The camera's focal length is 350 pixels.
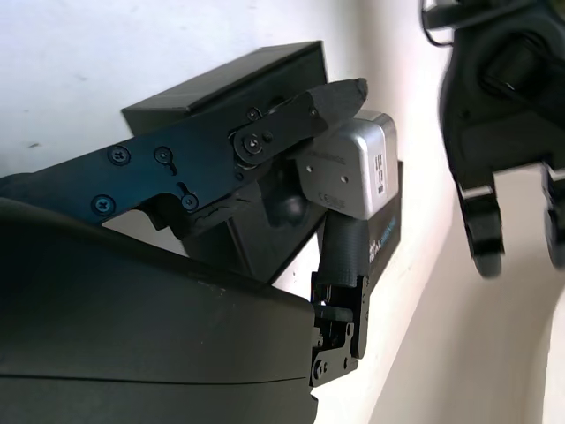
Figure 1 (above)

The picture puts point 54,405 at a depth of 4.8 cm.
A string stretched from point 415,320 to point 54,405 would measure 66.2 cm.
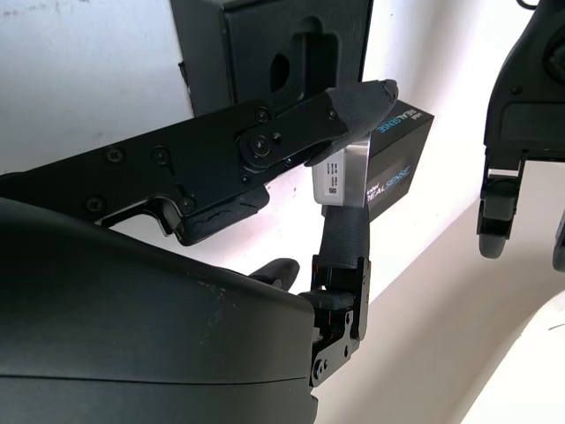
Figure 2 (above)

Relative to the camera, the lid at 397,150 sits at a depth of 28.2 cm.
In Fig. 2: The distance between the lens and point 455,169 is 59.7 cm.
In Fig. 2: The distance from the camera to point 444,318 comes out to 78.8 cm.
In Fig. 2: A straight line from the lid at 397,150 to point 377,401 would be 61.6 cm long.
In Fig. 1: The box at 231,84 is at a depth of 11.9 cm.
